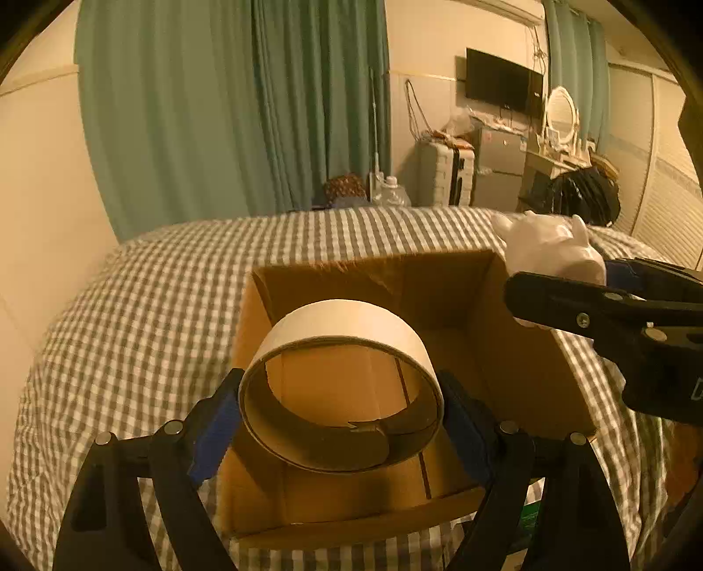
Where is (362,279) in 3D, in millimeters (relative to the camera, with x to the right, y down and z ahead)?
(17, -16, 211)

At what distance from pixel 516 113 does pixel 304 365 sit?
2332mm

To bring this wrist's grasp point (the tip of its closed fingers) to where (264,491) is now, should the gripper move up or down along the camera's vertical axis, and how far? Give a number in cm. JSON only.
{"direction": "down", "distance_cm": 8.9}

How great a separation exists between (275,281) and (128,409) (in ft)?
0.725

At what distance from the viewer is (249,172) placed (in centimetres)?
138.4

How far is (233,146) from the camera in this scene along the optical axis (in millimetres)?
1100

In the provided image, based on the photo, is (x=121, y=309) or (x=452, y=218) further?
(x=452, y=218)

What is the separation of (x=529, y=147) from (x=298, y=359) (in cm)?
229.8

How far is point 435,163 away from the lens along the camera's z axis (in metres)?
1.421

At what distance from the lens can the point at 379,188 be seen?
4.578 ft

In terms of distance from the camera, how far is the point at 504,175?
141.4 centimetres

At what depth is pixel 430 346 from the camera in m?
0.257

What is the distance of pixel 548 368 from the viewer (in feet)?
0.480

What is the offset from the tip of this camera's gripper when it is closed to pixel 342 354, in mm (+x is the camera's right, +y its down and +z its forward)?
(2, 18, 127)

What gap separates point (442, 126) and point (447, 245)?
5.793ft

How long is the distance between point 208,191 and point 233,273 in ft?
2.597

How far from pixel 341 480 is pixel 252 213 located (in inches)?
58.98

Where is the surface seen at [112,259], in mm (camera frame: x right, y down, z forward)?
(-389, -68, 334)

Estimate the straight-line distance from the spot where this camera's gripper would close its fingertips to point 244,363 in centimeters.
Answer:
6.0

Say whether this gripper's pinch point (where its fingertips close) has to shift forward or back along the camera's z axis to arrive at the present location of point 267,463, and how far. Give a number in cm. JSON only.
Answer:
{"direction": "forward", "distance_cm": 2.8}

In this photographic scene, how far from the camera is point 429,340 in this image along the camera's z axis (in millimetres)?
262

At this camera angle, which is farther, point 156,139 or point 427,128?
point 427,128

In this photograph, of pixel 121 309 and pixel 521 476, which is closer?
pixel 521 476

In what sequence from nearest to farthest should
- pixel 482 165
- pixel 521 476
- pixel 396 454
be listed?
pixel 521 476 < pixel 396 454 < pixel 482 165

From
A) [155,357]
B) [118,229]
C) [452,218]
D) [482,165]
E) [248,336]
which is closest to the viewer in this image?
[248,336]

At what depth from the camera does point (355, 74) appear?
1413mm

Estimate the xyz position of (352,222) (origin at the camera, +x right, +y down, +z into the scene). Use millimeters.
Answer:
(18, -125, 426)
